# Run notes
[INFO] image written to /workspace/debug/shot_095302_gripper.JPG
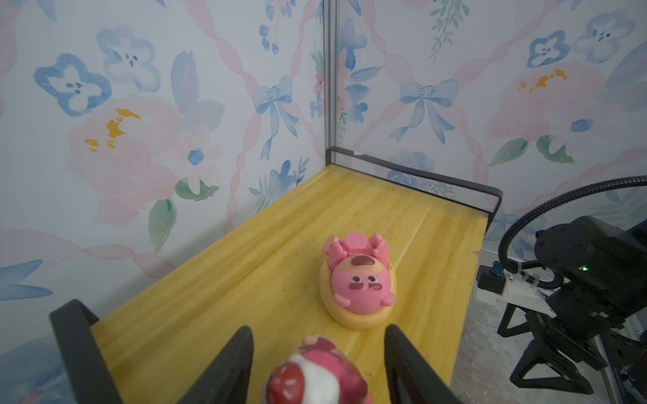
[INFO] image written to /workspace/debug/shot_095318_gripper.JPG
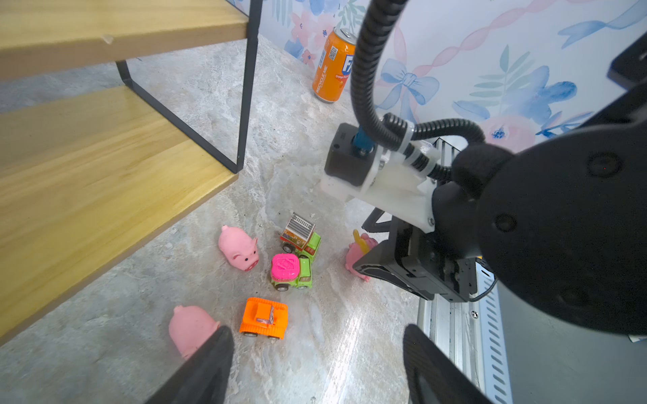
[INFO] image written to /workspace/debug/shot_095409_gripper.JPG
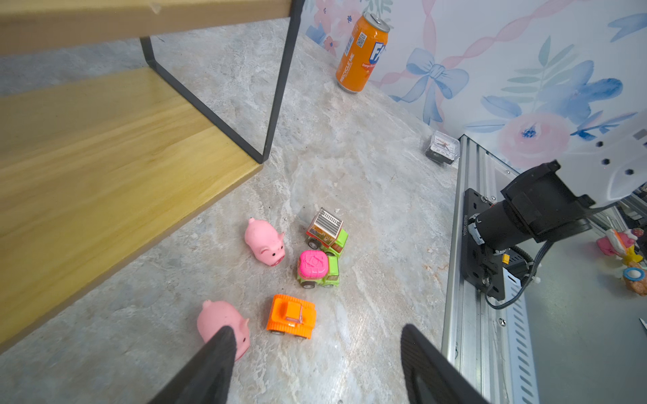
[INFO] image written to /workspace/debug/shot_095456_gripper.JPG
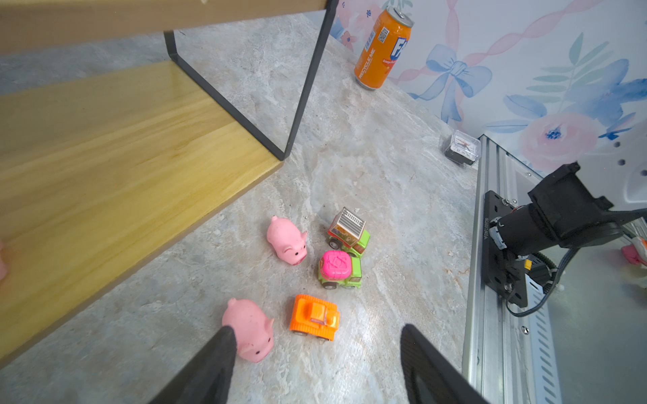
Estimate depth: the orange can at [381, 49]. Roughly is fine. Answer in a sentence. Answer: I'd say 40cm.
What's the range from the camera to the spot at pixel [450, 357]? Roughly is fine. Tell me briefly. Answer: Somewhere near 25cm.
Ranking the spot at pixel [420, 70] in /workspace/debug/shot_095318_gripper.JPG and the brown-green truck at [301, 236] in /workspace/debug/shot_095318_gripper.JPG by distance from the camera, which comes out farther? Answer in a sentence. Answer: The spot at pixel [420, 70] in /workspace/debug/shot_095318_gripper.JPG is further.
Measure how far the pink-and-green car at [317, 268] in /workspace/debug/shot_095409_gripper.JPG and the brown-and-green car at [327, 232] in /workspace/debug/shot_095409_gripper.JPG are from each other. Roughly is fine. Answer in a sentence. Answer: They're about 4cm apart.
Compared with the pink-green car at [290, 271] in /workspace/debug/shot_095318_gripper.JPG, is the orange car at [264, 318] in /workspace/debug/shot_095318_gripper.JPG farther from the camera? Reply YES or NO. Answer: NO
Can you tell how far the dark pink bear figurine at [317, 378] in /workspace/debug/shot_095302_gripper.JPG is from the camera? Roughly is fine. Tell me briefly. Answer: Close to 7cm.
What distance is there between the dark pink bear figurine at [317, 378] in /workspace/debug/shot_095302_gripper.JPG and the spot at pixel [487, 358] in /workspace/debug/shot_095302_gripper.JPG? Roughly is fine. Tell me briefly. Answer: About 55cm.
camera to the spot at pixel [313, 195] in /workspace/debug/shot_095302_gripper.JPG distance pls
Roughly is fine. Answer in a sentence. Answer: I'd estimate 27cm.
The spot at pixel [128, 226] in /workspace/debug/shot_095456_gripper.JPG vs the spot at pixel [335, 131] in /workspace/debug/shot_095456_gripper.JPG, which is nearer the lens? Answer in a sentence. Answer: That would be the spot at pixel [128, 226] in /workspace/debug/shot_095456_gripper.JPG.
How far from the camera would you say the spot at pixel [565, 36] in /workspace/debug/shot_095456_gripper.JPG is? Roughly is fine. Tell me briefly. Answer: About 41cm.
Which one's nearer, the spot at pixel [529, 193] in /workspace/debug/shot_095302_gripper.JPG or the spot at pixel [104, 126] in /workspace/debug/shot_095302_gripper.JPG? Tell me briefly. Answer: Closer: the spot at pixel [104, 126] in /workspace/debug/shot_095302_gripper.JPG
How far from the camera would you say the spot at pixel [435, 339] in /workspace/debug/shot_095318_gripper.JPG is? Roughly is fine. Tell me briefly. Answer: Approximately 29cm.
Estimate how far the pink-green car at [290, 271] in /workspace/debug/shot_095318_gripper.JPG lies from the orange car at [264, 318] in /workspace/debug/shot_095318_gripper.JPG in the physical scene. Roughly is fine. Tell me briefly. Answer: Just about 5cm.
